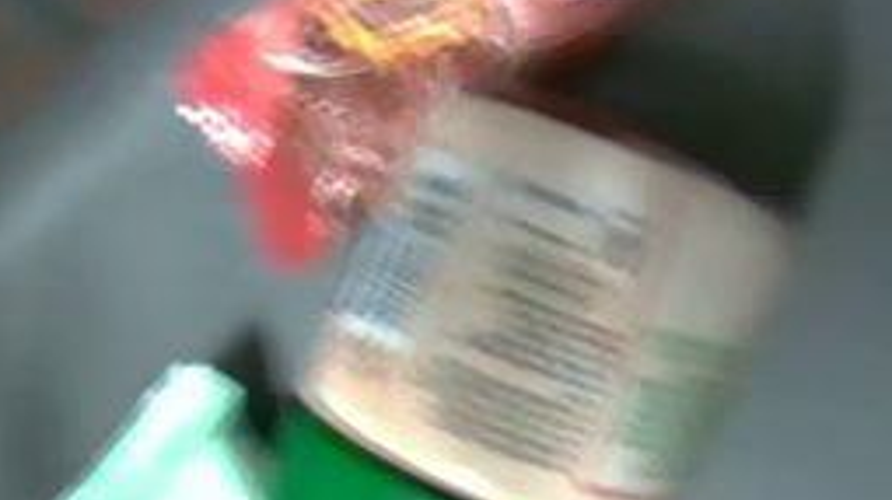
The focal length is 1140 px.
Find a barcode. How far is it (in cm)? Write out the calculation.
Position in the image: (411, 232)
Edges: (364, 334), (441, 153)
Size in the image = √((441 - 364)² + (334 - 153)²) = 197 px
Real size ≈ 3.0 cm
Depth = focal length · real size / size in the image = 1140 · 3.0 / 197 = 17.4 cm
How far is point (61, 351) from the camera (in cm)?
25.5
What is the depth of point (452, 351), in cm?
17.1
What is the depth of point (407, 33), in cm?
21.6
